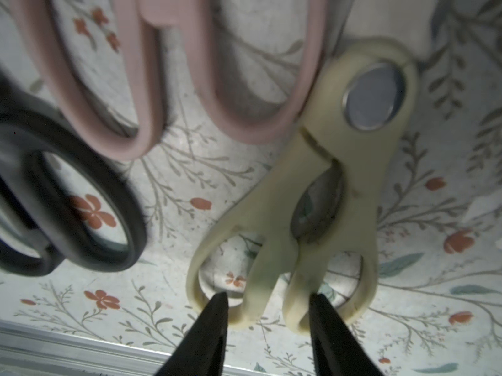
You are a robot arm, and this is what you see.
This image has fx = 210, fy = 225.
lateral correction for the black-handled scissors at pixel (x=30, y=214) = left
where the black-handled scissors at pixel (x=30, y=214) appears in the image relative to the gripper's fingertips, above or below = above
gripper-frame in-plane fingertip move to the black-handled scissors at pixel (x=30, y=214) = left 9.8 cm; up 3.9 cm
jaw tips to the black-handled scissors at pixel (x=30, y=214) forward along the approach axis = 0.8 cm
